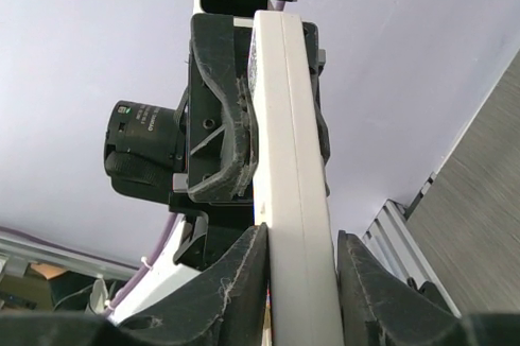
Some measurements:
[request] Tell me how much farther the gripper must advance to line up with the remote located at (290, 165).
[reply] Roughly 1.6 cm
